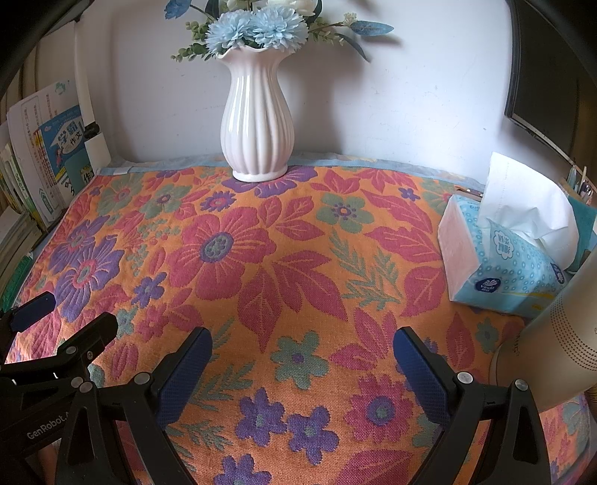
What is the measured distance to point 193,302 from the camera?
0.507 ft

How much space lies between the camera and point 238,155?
0.24 meters

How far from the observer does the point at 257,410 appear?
4.22 inches

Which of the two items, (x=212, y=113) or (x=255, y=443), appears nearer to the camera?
(x=255, y=443)

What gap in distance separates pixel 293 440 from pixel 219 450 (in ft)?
0.14

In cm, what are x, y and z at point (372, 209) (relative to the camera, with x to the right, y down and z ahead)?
(7.7, -5.9, 23.5)

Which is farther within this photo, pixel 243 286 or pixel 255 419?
pixel 243 286

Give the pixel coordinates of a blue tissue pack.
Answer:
[504, 261]

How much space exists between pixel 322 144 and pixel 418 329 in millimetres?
329

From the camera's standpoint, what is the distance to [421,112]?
28.1 cm

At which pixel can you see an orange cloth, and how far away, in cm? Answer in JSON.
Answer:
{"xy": [299, 261], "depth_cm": 18.3}

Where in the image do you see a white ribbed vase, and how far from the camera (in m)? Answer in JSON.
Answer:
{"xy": [258, 127], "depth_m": 0.217}

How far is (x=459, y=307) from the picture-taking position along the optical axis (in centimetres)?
15.0

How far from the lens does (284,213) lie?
227mm

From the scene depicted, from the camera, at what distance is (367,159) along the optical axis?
1.126ft

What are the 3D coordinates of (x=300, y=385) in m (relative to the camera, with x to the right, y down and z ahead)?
(0.000, 0.069, 0.118)

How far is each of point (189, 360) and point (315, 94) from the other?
14.71 inches

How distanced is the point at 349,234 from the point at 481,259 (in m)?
0.12

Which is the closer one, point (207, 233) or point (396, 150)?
point (207, 233)

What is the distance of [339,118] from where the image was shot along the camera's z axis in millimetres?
315
